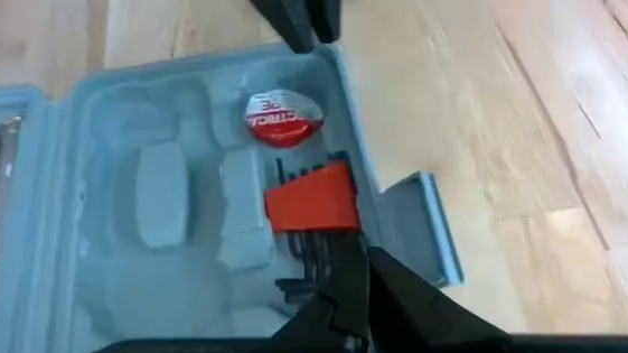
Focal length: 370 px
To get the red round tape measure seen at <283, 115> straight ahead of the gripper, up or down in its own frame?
Up.
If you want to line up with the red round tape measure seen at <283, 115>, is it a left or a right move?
Left.
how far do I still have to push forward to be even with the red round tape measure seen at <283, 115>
Roughly 63 millimeters.
